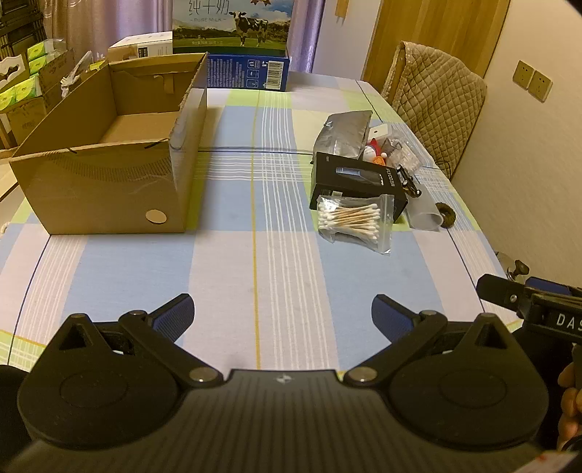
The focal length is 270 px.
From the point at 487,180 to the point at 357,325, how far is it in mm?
910

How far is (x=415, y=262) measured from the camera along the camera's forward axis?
33.8cm

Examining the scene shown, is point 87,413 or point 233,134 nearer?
point 87,413

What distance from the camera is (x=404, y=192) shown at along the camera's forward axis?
1.173ft

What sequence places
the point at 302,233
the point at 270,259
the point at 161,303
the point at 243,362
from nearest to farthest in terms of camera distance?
1. the point at 243,362
2. the point at 161,303
3. the point at 270,259
4. the point at 302,233

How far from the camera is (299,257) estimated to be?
320mm

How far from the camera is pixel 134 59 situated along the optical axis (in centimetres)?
37.2

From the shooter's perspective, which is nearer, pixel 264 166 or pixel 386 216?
pixel 386 216

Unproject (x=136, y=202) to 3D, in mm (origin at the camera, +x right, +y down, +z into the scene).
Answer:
(-149, -29, 247)

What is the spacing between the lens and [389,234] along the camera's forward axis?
356 millimetres

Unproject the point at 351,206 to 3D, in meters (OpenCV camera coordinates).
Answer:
(0.088, -0.032, 0.345)

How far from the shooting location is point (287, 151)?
17.71 inches

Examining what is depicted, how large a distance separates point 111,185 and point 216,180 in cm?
17.9

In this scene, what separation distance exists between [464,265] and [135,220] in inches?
17.80

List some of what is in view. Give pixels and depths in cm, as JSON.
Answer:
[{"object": "silver pouch", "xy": [344, 135], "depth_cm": 43.6}, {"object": "black product box", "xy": [358, 180], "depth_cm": 35.6}]

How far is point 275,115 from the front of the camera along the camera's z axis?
1.723 ft

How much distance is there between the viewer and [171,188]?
24.4 cm

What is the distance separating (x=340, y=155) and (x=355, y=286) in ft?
0.73
